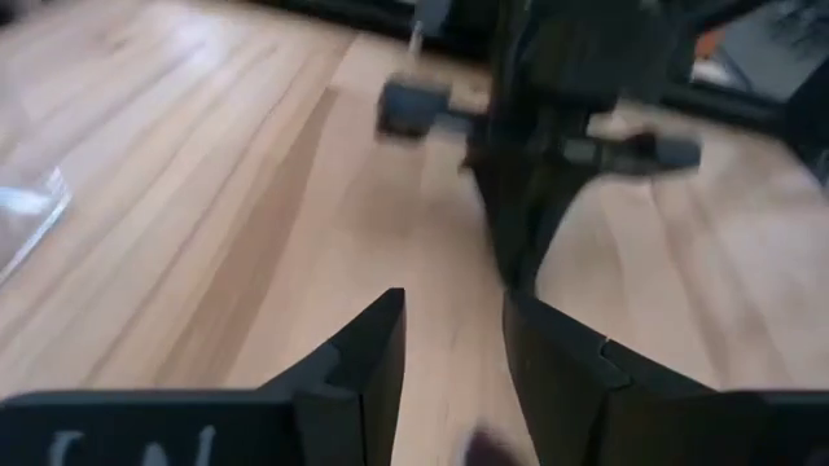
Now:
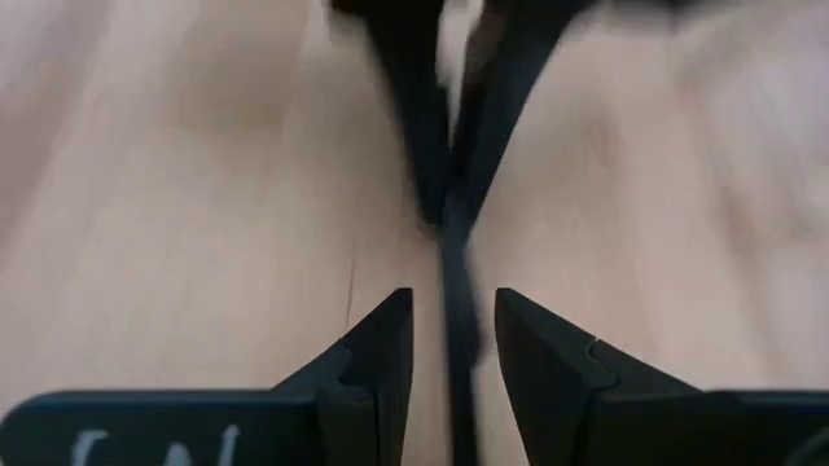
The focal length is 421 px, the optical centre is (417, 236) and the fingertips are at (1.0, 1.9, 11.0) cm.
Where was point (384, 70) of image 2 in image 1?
[482, 198]
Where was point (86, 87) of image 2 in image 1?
[302, 203]
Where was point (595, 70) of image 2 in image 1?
[608, 217]
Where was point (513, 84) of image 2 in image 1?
[558, 204]
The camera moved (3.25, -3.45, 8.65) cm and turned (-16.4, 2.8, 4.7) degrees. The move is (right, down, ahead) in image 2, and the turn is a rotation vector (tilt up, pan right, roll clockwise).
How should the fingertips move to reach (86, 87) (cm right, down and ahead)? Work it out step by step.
Same point in image 1: (302, 203)
Lens distortion: small
With the camera's turn undone = (302, 203) rotated by (16.4, -2.8, -4.7) degrees = (264, 86)
Parallax in x = 264 - 86 = 178 px
Pixels from centre = 264 - 417 = -153 px
Depth = (focal length * move right - pixels from centre * move ahead) / parallax = (421 * 3.25 - (-153) * 8.65) / 178 = (1368.25 - (-1323.45)) / 178 = 2691.7 / 178 = 15.1 cm
Right of the camera ~ -12.1 cm
Down from the camera ~ -5.4 cm
From the fingertips = (right, down, depth) - fingertips = (-12.1, -5.4, 15.1) - (1.0, 1.9, 11.0) = (-13.1, -7.3, 4.1) cm
Between the fingers? no
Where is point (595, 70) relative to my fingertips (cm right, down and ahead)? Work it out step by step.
Same point in image 1: (608, 217)
Lens distortion: small
With the camera's turn undone = (608, 217) rotated by (16.4, -2.8, -4.7) degrees = (587, 77)
Parallax in x = 587 - 595 = -8 px, too small to triangulate
Depth by eye ~ 19.9 cm
Right of the camera = (x - centre x) * depth / focal length = (595 - 417) * 19.9 / 421 = 8.4 cm
Down from the camera = (y - centre y) * depth / focal length = (70 - 236) * 19.9 / 421 = -7.8 cm
From the fingertips = (right, down, depth) - fingertips = (8.4, -7.8, 19.9) - (1.0, 1.9, 11.0) = (7.4, -9.7, 8.9) cm
Between the fingers? no
